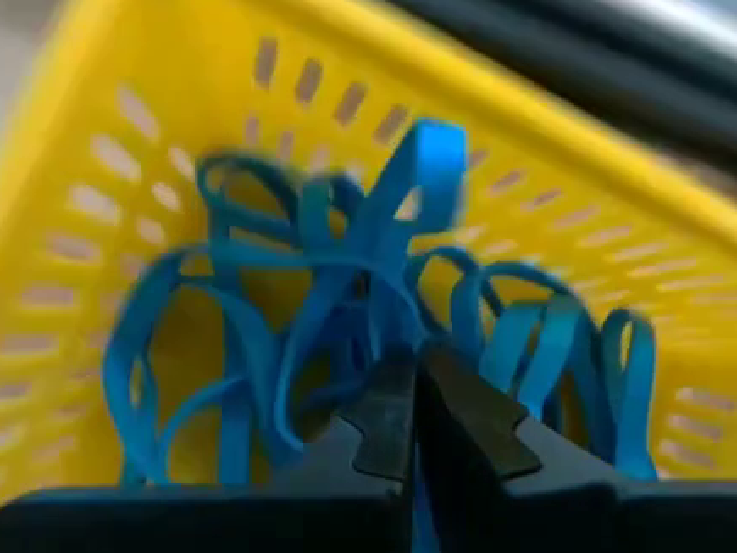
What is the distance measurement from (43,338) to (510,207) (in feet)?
0.26

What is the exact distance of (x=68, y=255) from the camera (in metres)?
0.08

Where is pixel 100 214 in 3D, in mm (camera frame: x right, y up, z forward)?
(-41, 10, 85)

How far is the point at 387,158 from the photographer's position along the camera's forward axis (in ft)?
0.33

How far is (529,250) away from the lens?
11.3 cm

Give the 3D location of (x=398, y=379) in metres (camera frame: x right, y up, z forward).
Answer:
(0.005, -0.016, 0.087)

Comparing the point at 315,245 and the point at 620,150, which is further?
the point at 315,245

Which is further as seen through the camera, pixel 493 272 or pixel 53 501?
pixel 493 272

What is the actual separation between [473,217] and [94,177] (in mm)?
67

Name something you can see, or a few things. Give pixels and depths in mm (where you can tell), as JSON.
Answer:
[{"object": "blue rubber band", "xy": [417, 223]}, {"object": "yellow basket", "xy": [38, 256], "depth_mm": 71}]

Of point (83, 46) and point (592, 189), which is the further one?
point (592, 189)

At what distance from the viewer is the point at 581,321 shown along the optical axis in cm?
11.9

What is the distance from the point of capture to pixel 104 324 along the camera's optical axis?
3.97 inches

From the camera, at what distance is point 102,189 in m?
0.08

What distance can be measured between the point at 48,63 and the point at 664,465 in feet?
0.49

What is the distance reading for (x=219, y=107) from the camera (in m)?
0.10

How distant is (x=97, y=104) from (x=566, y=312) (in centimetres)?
9.2

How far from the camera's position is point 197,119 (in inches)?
3.89
